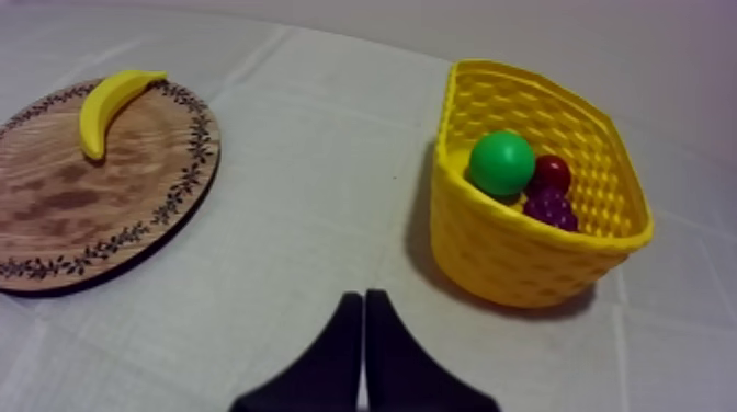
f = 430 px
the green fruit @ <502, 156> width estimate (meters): 0.062
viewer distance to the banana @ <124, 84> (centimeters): 39.2
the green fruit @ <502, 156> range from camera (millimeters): 376
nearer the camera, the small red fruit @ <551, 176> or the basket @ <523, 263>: basket
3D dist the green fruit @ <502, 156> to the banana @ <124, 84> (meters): 0.401
